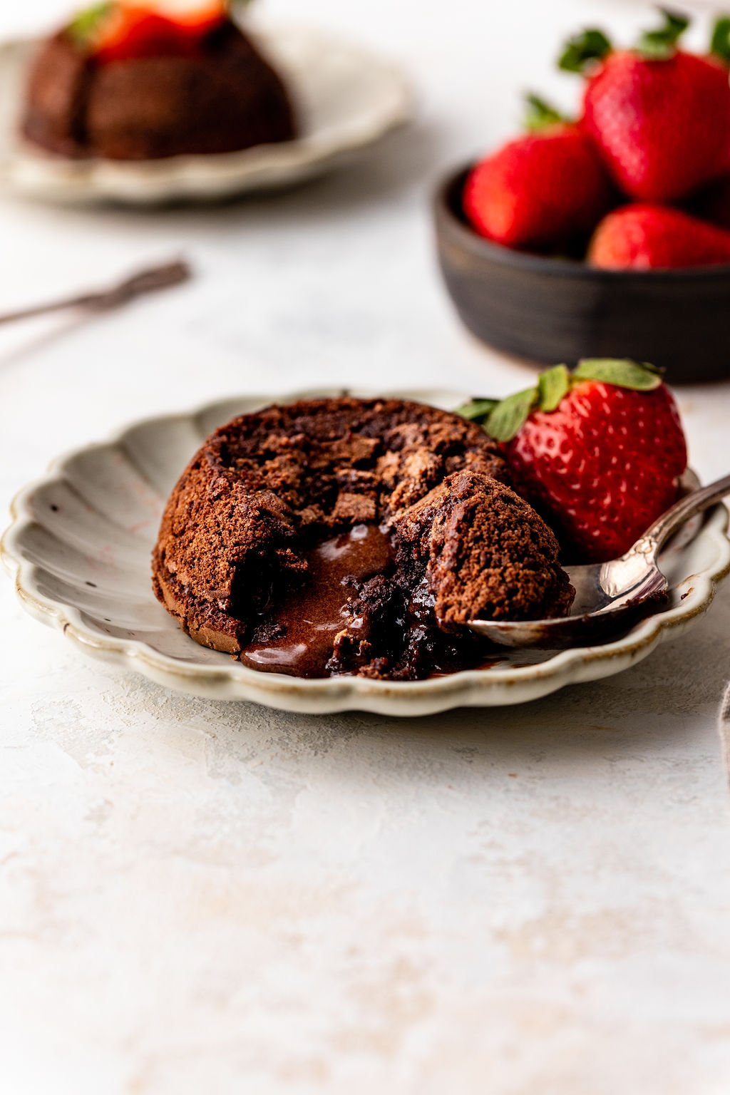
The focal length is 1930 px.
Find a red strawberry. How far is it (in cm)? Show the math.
Location: (593, 453)
Endpoints: (552, 369), (637, 537)
Size in the image = sqrt((637 - 552)^2 + (537 - 369)^2) = 188 px
True size ≈ 4.1 cm
Depth = focal length * true size / size in the image = 1930 * 4.1 / 188 = 42.1 cm
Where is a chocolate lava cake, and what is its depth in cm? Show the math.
Location: (353, 542)
Endpoints: (159, 535), (556, 549)
Size in the image = sqrt((556 - 159)^2 + (549 - 535)^2) = 397 px
True size ≈ 8.1 cm
Depth = focal length * true size / size in the image = 1930 * 8.1 / 397 = 39.4 cm
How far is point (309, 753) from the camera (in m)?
0.375
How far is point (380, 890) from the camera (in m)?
0.346
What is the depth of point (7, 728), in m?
0.389
